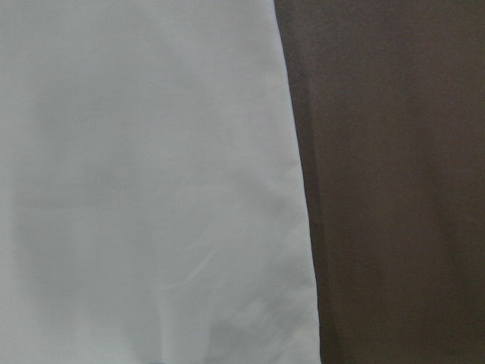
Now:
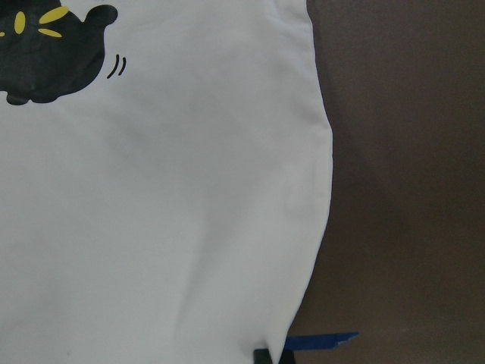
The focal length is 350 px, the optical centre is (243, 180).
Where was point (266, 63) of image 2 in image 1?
out of view
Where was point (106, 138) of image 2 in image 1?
out of view
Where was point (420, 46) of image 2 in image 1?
out of view
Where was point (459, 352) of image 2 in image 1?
out of view
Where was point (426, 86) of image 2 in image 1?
out of view
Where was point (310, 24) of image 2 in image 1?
out of view
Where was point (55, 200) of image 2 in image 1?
out of view
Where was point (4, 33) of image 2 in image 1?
out of view
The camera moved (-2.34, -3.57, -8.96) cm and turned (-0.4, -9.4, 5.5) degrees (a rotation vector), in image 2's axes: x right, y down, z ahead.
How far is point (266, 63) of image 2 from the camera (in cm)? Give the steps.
In image 1: out of view, so can't triangulate
Estimated depth ≈ 26.7 cm
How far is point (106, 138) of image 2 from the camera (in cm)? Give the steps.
In image 1: out of view, so can't triangulate
Estimated depth ≈ 28.3 cm
